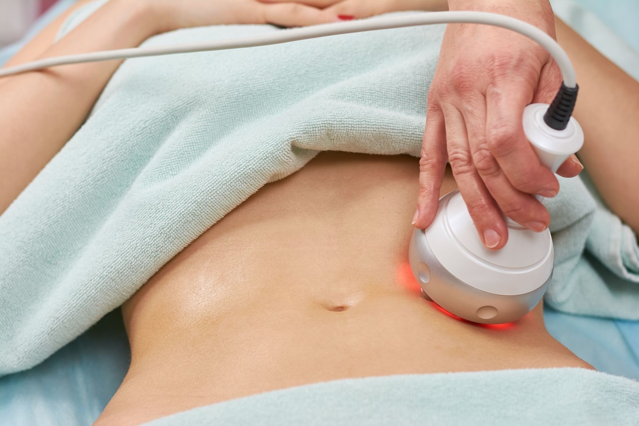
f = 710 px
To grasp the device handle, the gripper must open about 3.5 cm.
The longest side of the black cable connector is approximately 3.1 cm.
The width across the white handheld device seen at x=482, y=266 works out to 9.2 cm.
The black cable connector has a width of 1.4 cm.
